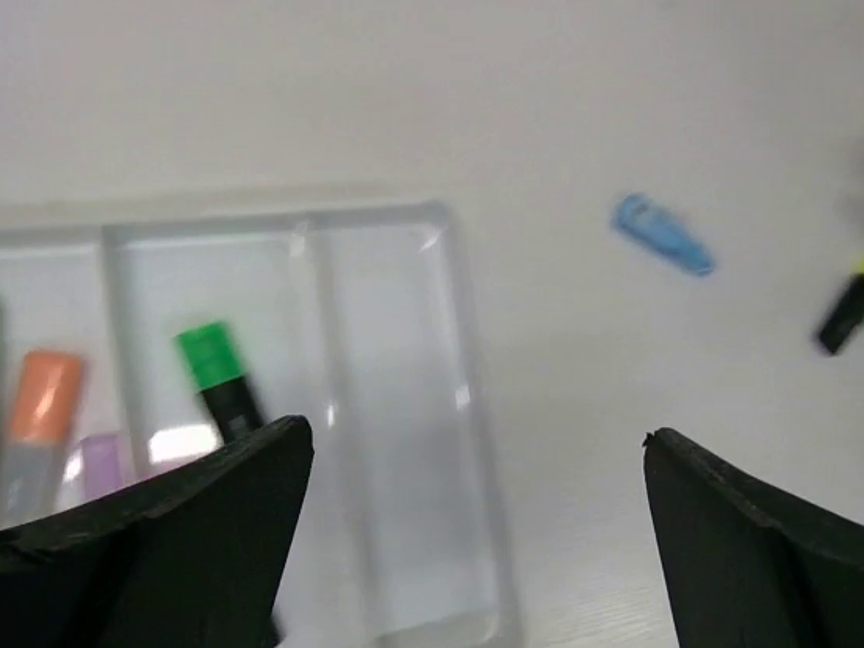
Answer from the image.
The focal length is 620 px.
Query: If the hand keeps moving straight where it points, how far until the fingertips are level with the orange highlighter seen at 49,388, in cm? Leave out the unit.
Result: 9.7
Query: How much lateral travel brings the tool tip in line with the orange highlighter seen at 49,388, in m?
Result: 0.215 left
